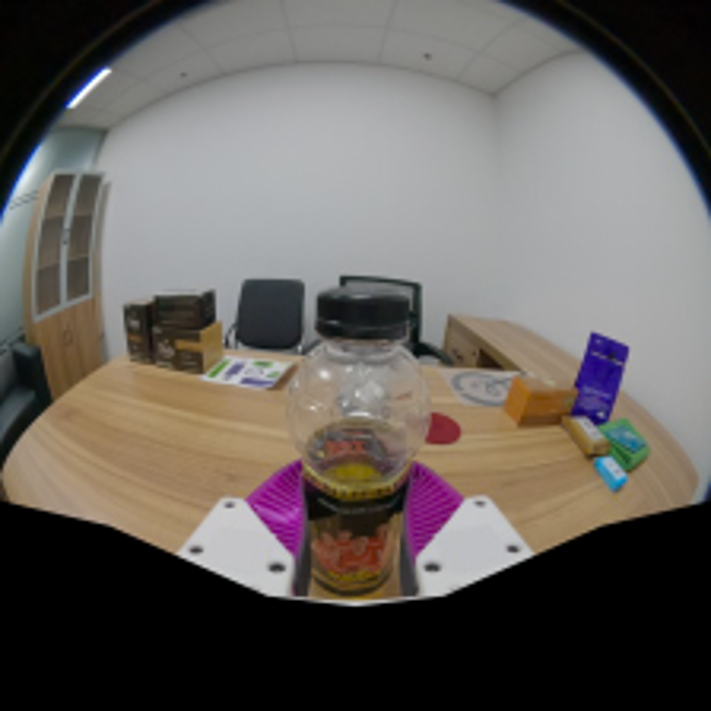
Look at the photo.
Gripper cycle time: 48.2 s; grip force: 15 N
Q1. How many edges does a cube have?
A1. 12 edges

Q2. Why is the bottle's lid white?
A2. The bottle's lid is actually black, not white.

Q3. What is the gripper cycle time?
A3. The gripper cycle time is 48.2 s.

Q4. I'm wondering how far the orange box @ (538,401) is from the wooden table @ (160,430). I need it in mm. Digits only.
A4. 640

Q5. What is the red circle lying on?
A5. The wooden table

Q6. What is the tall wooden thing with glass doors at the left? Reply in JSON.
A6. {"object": "cabinet"}

